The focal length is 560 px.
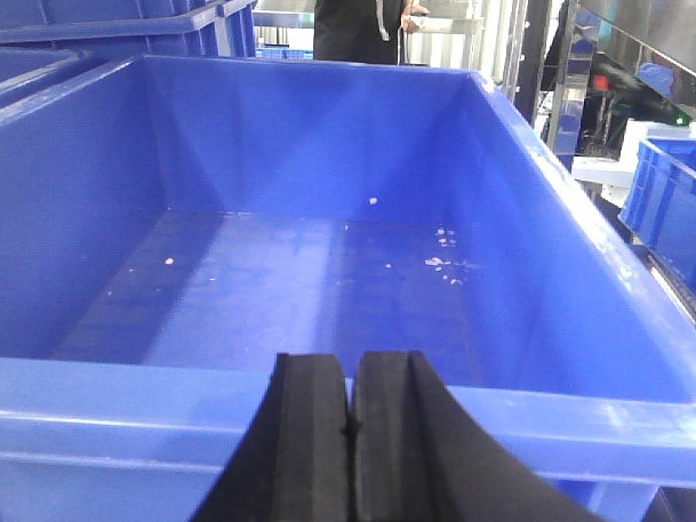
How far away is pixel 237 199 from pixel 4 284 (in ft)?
0.945

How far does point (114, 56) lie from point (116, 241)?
0.681ft

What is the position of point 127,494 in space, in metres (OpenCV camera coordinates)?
(-0.066, 0.070, 0.174)

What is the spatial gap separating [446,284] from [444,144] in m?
0.151

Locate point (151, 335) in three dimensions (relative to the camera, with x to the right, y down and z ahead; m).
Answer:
(-0.150, 0.057, 0.439)

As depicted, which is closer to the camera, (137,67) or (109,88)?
(109,88)

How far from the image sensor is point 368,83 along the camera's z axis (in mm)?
549

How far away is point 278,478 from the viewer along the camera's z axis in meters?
0.079

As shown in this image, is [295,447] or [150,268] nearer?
[295,447]

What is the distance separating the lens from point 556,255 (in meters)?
0.276

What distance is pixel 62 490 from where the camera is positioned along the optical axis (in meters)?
0.176

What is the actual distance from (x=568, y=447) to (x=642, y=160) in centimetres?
103.0

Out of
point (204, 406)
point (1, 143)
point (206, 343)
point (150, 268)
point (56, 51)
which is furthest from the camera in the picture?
point (56, 51)

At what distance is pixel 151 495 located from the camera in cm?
17.3

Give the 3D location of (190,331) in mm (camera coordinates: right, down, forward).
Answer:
(-123, 55, 444)

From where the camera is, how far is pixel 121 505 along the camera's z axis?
178 millimetres

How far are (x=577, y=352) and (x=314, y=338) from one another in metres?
0.233

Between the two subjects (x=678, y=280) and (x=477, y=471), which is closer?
(x=477, y=471)

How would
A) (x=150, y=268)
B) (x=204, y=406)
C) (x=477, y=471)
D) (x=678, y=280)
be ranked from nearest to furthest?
(x=477, y=471) → (x=204, y=406) → (x=150, y=268) → (x=678, y=280)

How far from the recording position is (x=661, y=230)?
3.163 ft

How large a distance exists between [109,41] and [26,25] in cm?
8.8

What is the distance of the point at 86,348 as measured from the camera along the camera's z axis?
42.2 cm

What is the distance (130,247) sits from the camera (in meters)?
0.538
